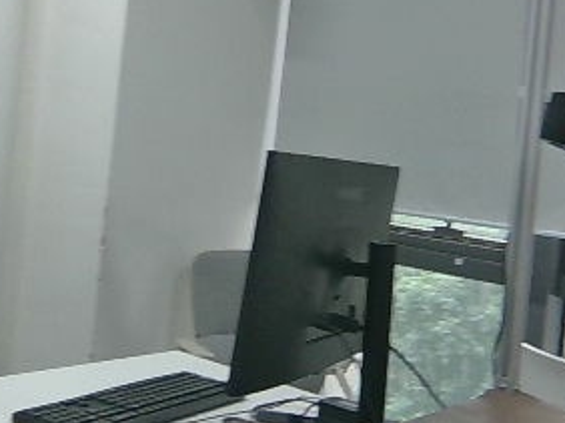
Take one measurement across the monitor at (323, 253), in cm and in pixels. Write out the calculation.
Actual size ≈ 31.0 cm
Opposite edges: (308, 376), (336, 159)
Apparent size = √((336 - 308)² + (376 - 159)²) = 219 px
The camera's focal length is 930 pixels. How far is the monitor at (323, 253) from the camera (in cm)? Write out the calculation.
Distance = focal length × actual size / apparent size = 930 × 31.0 / 219 = 131.6 cm
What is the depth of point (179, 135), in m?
2.691
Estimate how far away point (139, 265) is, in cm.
259.7
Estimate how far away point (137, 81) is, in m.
2.525
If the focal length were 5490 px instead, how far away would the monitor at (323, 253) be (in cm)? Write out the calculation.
Distance = focal length × actual size / apparent size = 5490 × 31.0 / 219 = 777.1 cm
